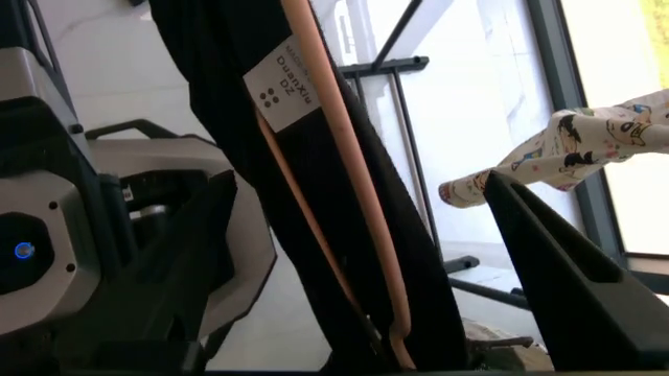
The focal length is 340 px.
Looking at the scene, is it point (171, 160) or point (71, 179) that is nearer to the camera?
point (71, 179)

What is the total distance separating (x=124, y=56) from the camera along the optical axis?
99.4cm

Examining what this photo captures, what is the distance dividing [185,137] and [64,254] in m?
0.555

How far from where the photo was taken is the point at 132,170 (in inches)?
31.03

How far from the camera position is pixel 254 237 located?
2.661 ft

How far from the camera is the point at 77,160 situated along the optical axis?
34.0 cm

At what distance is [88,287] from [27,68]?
0.687 feet

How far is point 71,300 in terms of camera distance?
30.8cm

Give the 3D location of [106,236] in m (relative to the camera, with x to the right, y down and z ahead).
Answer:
(-0.237, 0.051, 0.355)

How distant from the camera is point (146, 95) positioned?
38.68 inches

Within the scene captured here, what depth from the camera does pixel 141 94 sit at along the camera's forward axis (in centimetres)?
98.3

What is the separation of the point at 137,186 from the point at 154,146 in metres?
0.100

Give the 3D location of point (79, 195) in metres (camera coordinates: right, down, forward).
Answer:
(-0.251, 0.008, 0.336)

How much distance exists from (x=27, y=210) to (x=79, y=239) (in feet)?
0.160

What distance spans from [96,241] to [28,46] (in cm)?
19.4

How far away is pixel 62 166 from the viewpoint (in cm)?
33.2

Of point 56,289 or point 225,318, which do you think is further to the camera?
point 225,318

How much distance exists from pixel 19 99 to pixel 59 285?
16.9cm

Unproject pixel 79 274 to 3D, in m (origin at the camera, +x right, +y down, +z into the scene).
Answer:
(-0.234, 0.081, 0.314)

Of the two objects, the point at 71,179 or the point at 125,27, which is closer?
the point at 71,179

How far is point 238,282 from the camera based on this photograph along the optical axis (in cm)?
78.1
